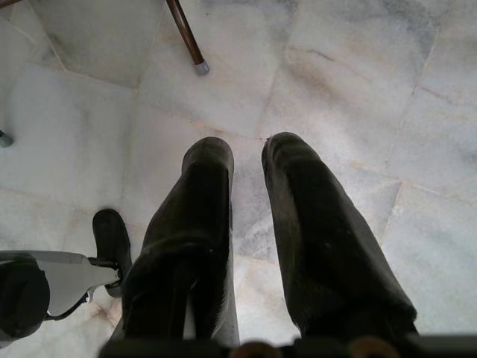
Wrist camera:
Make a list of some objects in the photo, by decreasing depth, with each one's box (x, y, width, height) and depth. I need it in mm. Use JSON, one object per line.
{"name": "black rubber foot", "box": [92, 209, 40, 89], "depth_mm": 642}
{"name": "brown wooden chair leg", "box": [167, 0, 42, 75], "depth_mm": 624}

